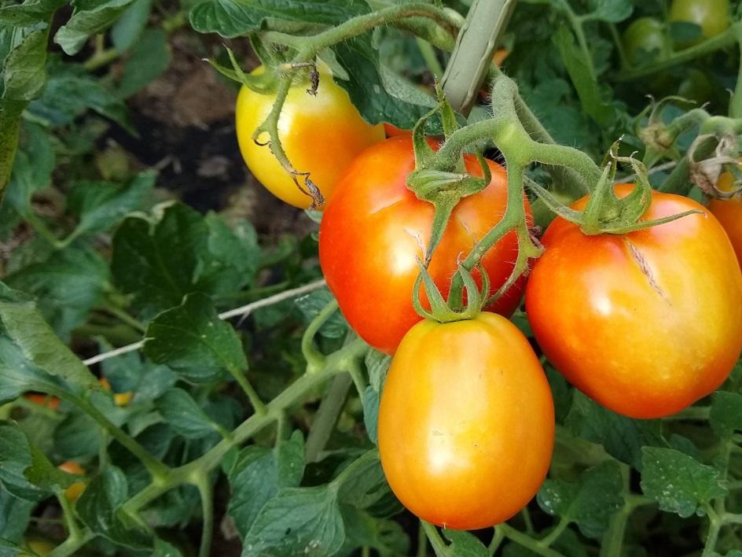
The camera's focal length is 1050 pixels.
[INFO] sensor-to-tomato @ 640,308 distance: 301 millimeters
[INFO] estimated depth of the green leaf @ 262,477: 373 millimeters
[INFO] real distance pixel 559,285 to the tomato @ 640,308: 25 millimeters
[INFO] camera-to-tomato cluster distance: 307 millimeters
